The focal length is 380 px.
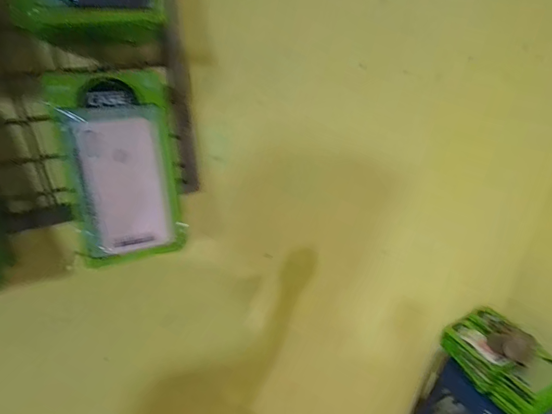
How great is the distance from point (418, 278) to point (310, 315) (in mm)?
343

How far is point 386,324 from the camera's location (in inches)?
41.40

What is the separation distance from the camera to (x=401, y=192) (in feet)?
3.060

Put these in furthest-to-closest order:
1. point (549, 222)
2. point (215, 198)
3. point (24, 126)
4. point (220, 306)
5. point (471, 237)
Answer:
point (471, 237) → point (549, 222) → point (220, 306) → point (215, 198) → point (24, 126)

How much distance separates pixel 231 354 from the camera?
853 millimetres

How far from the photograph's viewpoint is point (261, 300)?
0.815 m

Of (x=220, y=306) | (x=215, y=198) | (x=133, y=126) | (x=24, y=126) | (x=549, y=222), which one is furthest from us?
(x=549, y=222)

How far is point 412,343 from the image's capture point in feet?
3.681

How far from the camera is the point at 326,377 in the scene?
41.30 inches

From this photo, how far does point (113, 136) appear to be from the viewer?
42.4 cm

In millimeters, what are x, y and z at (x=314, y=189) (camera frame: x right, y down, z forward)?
(79, -35, 772)

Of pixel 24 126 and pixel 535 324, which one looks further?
pixel 535 324

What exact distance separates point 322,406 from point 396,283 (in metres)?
0.434

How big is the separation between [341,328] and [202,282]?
1.457ft

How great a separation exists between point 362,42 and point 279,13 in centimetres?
18.6

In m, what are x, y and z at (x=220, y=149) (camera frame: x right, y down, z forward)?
(-0.089, -0.094, 0.624)

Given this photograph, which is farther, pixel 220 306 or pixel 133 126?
pixel 220 306

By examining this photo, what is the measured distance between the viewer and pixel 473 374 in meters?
1.233

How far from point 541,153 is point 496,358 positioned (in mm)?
684

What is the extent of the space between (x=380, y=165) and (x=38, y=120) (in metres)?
0.654

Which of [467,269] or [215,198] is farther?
[467,269]

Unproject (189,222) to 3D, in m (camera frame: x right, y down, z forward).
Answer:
(-0.145, 0.027, 0.646)

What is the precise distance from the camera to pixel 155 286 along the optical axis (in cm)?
69.2
